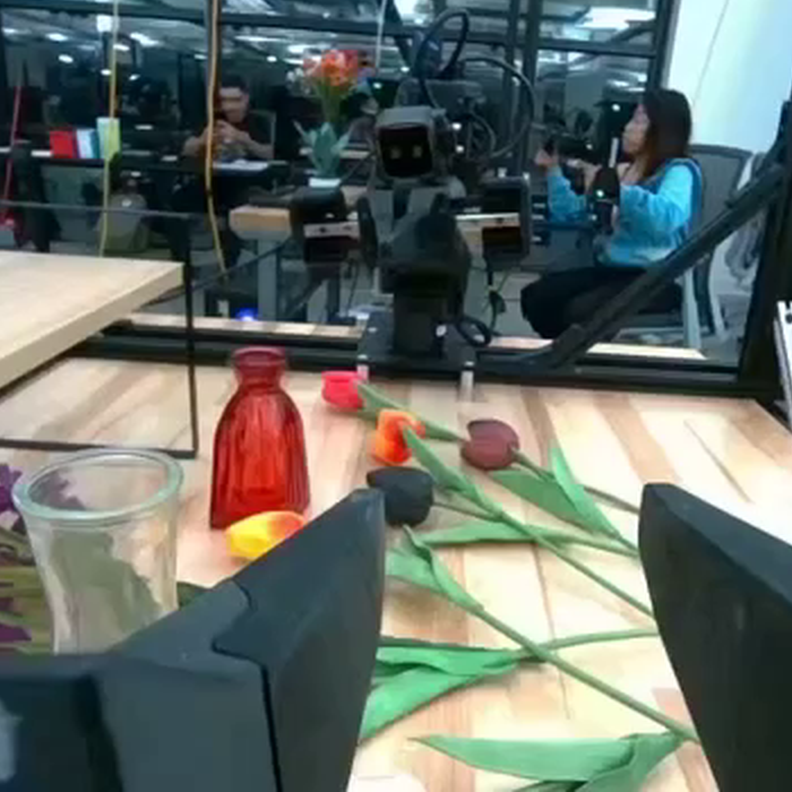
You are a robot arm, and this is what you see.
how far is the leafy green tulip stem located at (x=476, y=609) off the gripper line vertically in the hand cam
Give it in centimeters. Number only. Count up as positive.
-18.7
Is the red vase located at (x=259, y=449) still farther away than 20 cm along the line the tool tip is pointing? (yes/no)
Yes.
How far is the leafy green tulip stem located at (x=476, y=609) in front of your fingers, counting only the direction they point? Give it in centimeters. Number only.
23.1
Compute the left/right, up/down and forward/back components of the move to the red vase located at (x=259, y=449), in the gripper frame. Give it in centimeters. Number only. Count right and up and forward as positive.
(-12.8, -12.9, 30.8)
